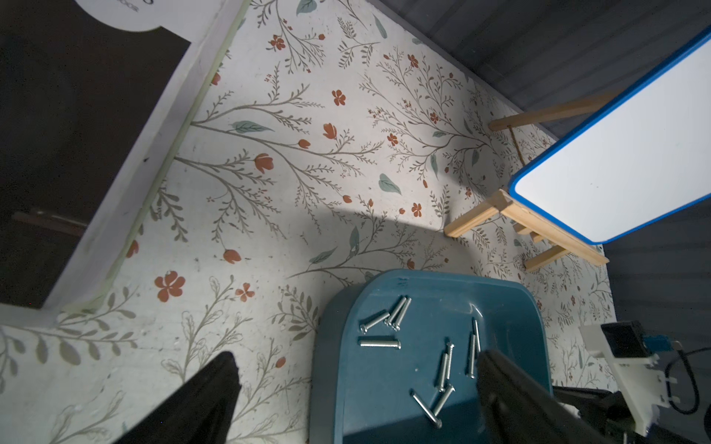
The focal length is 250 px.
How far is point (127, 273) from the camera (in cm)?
14.7
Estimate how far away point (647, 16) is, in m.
0.340
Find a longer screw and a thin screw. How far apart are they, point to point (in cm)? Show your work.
Longer screw: pixel (403, 299), depth: about 23.9 cm
Thin screw: pixel (450, 387), depth: about 24.9 cm
Offset in the image plane: about 9.8 cm
Depth offset = 24.9 - 23.9 = 1.0 cm
Distance = sqrt(offset in the image plane^2 + depth offset^2) = sqrt(9.8^2 + 1.0^2) = 9.9 cm
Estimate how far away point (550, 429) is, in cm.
6.1
